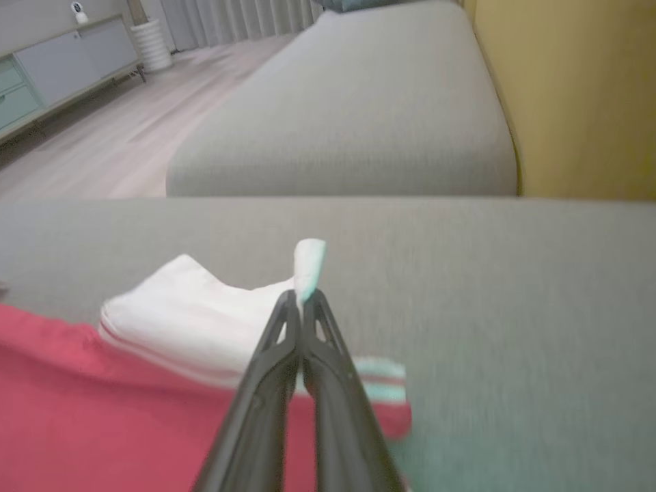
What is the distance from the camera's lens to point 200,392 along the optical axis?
168 mm

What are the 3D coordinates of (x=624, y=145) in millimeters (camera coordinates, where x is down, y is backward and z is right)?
(-99, -354, 291)

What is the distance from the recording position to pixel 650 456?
0.14 meters

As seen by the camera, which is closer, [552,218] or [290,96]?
[552,218]

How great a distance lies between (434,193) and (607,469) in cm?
37.6

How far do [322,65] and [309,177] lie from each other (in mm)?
378

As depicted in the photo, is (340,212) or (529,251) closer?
(529,251)

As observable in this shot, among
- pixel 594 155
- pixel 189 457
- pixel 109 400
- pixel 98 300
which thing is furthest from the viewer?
pixel 594 155

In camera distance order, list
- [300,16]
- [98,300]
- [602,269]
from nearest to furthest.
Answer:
[602,269]
[98,300]
[300,16]

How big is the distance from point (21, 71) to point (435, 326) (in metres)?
2.71

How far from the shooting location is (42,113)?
1.97 meters

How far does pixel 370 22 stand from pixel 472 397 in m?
1.19

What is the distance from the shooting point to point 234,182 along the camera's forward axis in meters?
0.54

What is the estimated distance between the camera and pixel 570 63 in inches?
14.61

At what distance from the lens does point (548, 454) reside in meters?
0.15

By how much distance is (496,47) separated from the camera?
28.46 inches

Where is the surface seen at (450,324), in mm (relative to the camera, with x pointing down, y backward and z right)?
(47, -202, 72)

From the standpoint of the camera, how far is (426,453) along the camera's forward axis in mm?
150

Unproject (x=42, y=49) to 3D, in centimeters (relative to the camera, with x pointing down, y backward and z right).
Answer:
(-121.7, -194.8, -174.7)

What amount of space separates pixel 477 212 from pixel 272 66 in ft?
2.46

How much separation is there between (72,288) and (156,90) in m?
2.74

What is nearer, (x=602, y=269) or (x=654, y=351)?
(x=654, y=351)

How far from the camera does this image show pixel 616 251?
24.0 cm
